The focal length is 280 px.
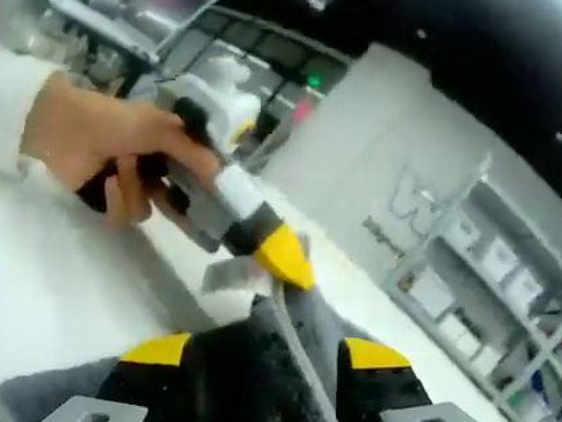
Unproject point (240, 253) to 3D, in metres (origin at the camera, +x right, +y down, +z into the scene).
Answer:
(-0.026, 0.028, 0.180)

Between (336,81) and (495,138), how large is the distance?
85.89 inches

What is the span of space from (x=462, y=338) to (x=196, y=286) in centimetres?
249.6

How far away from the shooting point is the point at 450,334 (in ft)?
6.28

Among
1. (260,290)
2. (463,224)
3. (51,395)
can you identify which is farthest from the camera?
(463,224)

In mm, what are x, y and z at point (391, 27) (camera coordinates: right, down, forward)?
(1230, -1953, 2441)

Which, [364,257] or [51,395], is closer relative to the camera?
[51,395]

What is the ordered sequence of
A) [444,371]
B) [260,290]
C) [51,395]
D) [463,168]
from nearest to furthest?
1. [51,395]
2. [260,290]
3. [444,371]
4. [463,168]

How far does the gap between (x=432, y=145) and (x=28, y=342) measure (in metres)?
3.05

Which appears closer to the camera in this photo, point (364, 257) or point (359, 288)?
point (359, 288)

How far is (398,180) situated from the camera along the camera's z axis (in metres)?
2.63

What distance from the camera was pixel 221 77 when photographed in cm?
19.9

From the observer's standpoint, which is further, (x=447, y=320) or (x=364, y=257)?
(x=364, y=257)

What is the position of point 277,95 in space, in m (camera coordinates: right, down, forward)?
(-0.027, -1.647, 3.862)

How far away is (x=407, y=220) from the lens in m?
2.56

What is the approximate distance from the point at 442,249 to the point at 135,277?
2732 mm

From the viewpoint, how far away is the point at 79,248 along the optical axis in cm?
16.5

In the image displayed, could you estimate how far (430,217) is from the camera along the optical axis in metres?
2.48

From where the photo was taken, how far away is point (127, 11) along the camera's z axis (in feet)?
1.80

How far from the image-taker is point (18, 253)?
0.12m

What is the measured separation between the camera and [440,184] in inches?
97.39

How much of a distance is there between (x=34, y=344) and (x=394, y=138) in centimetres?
301.1

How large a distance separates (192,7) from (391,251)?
2.58m
